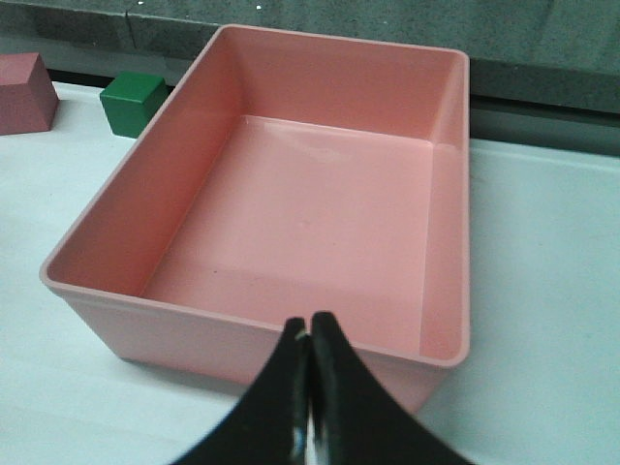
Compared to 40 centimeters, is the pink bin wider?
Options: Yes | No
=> No
